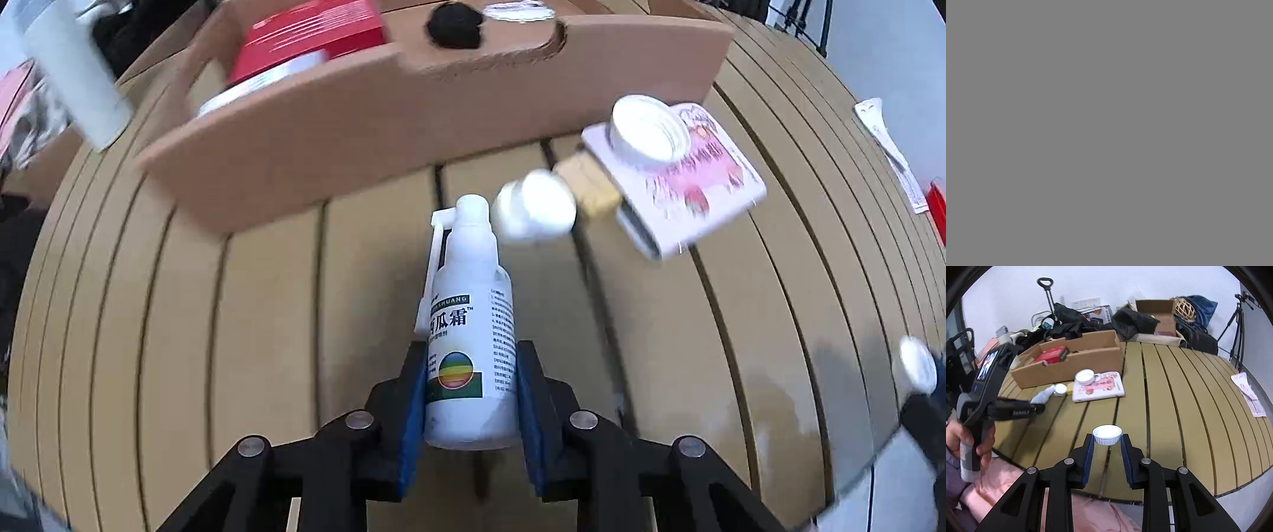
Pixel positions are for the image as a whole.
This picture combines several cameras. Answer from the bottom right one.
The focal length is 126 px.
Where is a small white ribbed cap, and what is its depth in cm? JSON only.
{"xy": [1107, 434], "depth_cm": 11.8}
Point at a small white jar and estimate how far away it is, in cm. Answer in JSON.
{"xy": [1060, 389], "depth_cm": 27.4}
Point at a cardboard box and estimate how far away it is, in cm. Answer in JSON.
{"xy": [1160, 315], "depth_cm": 50.5}
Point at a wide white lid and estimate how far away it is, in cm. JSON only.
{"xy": [1085, 375], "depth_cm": 25.9}
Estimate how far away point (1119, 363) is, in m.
0.27
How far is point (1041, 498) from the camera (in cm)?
5.5
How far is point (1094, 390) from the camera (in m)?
0.25
